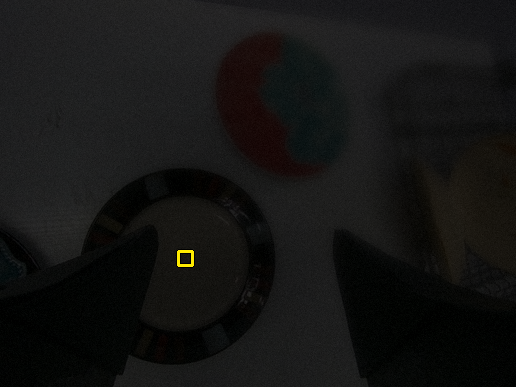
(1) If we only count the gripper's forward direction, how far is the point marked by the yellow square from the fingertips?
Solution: About 10.2 cm, forward only.
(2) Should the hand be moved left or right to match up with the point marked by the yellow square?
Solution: I'm going with left.
